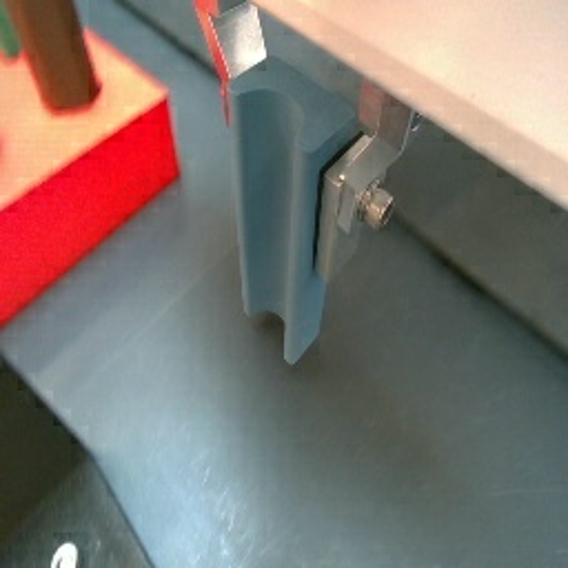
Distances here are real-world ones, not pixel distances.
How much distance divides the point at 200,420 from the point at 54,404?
75mm

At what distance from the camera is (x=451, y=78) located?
6.3 cm

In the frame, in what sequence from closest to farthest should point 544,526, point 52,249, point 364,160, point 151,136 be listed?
point 364,160, point 544,526, point 52,249, point 151,136

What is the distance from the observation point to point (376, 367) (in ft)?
0.631

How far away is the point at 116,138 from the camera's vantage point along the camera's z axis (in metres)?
0.204

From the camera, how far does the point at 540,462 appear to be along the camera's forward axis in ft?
0.561

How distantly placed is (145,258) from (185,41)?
0.662 ft

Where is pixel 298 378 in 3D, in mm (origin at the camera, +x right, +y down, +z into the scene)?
(11, 38, 187)

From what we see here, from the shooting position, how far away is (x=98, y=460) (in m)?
0.164

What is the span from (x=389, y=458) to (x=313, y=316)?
65 mm

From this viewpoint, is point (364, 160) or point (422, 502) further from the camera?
point (422, 502)

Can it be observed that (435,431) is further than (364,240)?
No

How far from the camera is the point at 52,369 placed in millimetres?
184

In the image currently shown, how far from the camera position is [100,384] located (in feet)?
0.594

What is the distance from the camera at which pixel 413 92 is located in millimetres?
69

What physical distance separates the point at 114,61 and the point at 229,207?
4.26 inches

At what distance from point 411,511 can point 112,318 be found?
175mm

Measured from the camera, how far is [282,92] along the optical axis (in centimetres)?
11.2

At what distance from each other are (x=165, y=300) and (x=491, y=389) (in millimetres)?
189

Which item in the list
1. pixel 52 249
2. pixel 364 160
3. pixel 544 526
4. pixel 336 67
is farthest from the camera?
pixel 336 67

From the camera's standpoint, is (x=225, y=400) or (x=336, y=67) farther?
(x=336, y=67)

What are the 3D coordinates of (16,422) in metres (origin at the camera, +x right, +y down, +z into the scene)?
(-0.090, 0.036, 0.118)

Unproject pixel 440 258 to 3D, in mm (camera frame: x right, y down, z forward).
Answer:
(109, -13, 230)
